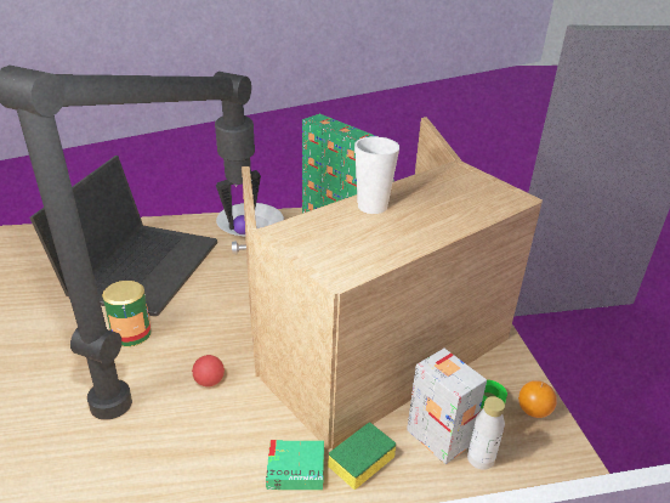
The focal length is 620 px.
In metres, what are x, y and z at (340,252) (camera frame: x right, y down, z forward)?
(0.008, 0.001, 0.937)

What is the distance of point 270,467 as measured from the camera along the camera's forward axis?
0.961m

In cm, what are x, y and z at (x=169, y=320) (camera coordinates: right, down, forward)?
(-33.9, 14.0, 128.8)

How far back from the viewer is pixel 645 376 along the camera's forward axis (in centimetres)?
244.9

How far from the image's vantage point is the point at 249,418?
1.075 m

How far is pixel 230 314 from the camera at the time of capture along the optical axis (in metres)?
1.311

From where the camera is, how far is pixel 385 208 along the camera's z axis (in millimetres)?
1042

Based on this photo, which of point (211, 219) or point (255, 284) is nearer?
point (255, 284)

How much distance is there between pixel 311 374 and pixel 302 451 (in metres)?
0.123

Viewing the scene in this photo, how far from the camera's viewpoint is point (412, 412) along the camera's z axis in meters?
1.031

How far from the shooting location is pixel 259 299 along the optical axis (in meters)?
1.045

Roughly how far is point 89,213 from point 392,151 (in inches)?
28.91

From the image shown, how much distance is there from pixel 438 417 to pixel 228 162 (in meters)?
0.643

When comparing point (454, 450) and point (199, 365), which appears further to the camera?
point (199, 365)

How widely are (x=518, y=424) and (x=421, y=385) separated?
0.226 metres

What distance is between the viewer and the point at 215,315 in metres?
1.306
